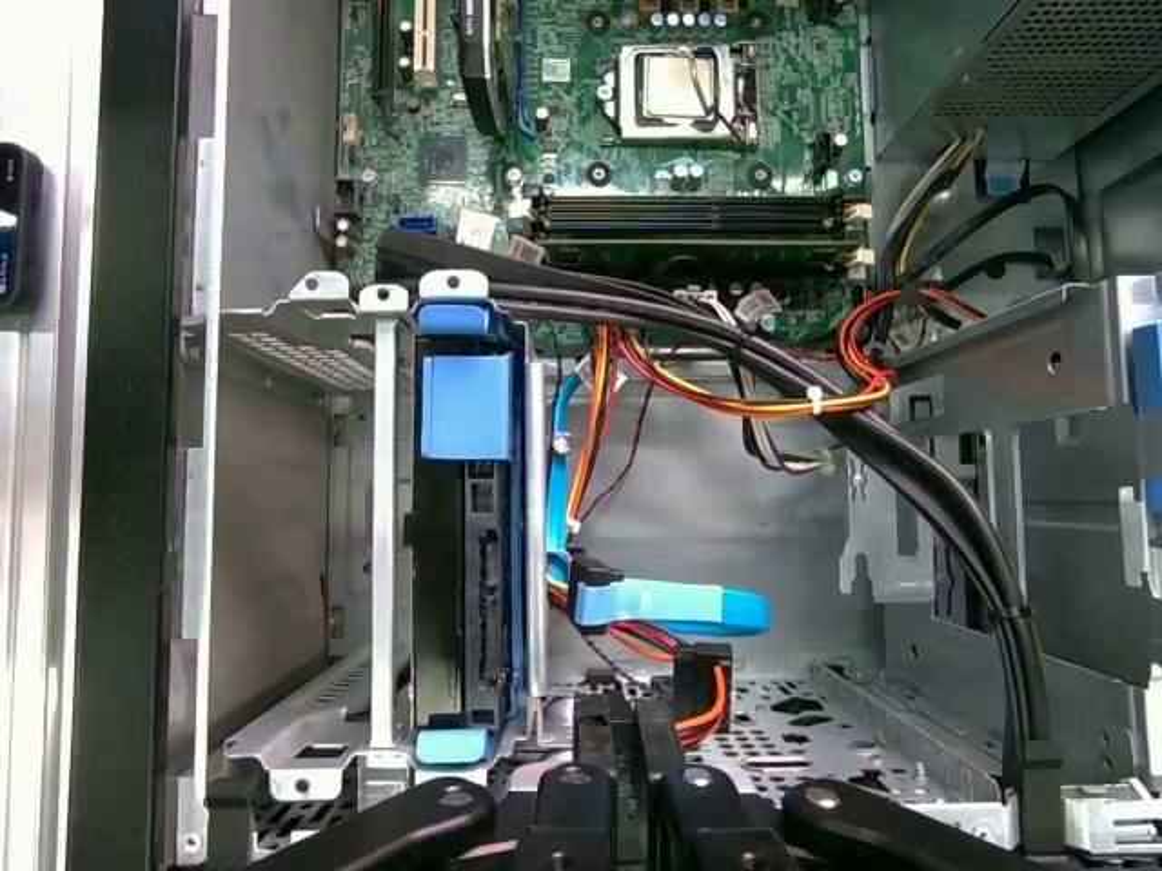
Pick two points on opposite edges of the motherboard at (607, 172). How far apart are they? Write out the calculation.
Physical size ≈ 24.2 cm
Endpoints: (338, 172), (865, 172)
Size in the image = 865 - 338 = 527 px
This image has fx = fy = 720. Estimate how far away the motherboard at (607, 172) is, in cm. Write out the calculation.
Depth = focal length · physical size / size in the image = 720 · 24.2 / 527 = 33.1 cm
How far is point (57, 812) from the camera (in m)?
0.324
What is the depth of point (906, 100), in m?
0.309
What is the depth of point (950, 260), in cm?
33.8
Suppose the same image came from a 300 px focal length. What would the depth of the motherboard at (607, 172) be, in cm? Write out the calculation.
Depth = focal length · physical size / size in the image = 300 · 24.2 / 527 = 13.8 cm
